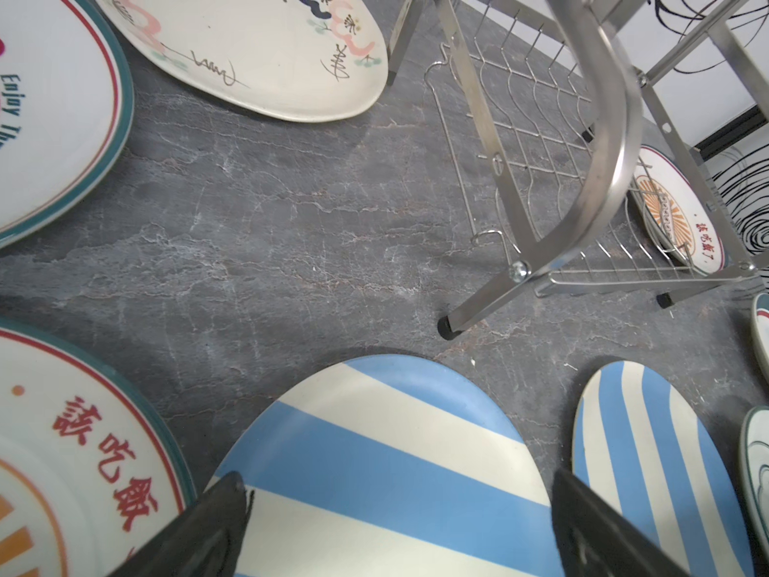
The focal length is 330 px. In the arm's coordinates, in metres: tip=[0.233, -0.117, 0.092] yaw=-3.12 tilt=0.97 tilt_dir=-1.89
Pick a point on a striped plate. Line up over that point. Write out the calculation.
Striped plate: pixel (389, 470)
Where the gripper would land: (321, 476)
Gap right in the picture ≈ 0.037 m
Gap up in the picture ≈ 0.001 m
Picture right, in the arm's axes = (cos(yaw), sin(yaw)) = (cos(-3.12), sin(-3.12)) = (-1.000, -0.022)
Picture up, in the arm's axes = (-sin(yaw), cos(yaw)) = (0.022, -1.000)
Move = gap right * picture right + gap up * picture up = 0.037 * (-1.000, -0.022) + 0.001 * (0.022, -1.000) = (-0.037, -0.002) m
Target = tip + move = (0.233, -0.117) + (-0.037, -0.002) = (0.196, -0.119) m
Length of the move = sqrt((-0.037)^2 + (-0.002)^2) = 0.037 m
Lined up before the move (within 0.02 m)? 0.037 >= 0.02, so no
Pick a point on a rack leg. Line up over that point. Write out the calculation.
Rack leg: pixel (395, 45)
Where the gripper would land: (321, 476)
Gap right in the picture ≈ 0.025 m
Gap up in the picture ≈ 0.301 m
Picture right, in the arm's axes = (cos(yaw), sin(yaw)) = (cos(-3.12), sin(-3.12)) = (-1.000, -0.022)
Picture up, in the arm's axes = (-sin(yaw), cos(yaw)) = (0.022, -1.000)
Move = gap right * picture right + gap up * picture up = 0.025 * (-1.000, -0.022) + 0.301 * (0.022, -1.000) = (-0.018, -0.302) m
Target = tip + move = (0.233, -0.117) + (-0.018, -0.302) = (0.215, -0.419) m
Length of the move = sqrt((-0.018)^2 + (-0.302)^2) = 0.303 m
Lined up before the move (within 0.02 m)? 0.303 >= 0.02, so no
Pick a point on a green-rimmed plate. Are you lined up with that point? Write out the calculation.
Green-rimmed plate: pixel (62, 478)
Where the gripper would land: (321, 476)
Gap right in the picture ≈ -0.100 m
Gap up in the picture ≈ 0.001 m
Picture right, in the arm's axes = (cos(yaw), sin(yaw)) = (cos(-3.12), sin(-3.12)) = (-1.000, -0.022)
Picture up, in the arm's axes = (-sin(yaw), cos(yaw)) = (0.022, -1.000)
Move = gap right * picture right + gap up * picture up = -0.100 * (-1.000, -0.022) + 0.001 * (0.022, -1.000) = (0.100, 0.001) m
Target = tip + move = (0.233, -0.117) + (0.100, 0.001) = (0.333, -0.116) m
Length of the move = sqrt(0.100^2 + 0.001^2) = 0.100 m
Lined up (within 0.02 m)? 0.100 >= 0.02, so no
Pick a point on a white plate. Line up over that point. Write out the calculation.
White plate: pixel (287, 57)
Where the gripper would land: (321, 476)
Gap right in the picture ≈ -0.052 m
Gap up in the picture ≈ 0.266 m
Picture right, in the arm's axes = (cos(yaw), sin(yaw)) = (cos(-3.12), sin(-3.12)) = (-1.000, -0.022)
Picture up, in the arm's axes = (-sin(yaw), cos(yaw)) = (0.022, -1.000)
Move = gap right * picture right + gap up * picture up = -0.052 * (-1.000, -0.022) + 0.266 * (0.022, -1.000) = (0.058, -0.265) m
Target = tip + move = (0.233, -0.117) + (0.058, -0.265) = (0.291, -0.382) m
Length of the move = sqrt(0.058^2 + (-0.265)^2) = 0.271 m
Lined up before the move (within 0.02 m)? 0.271 >= 0.02, so no
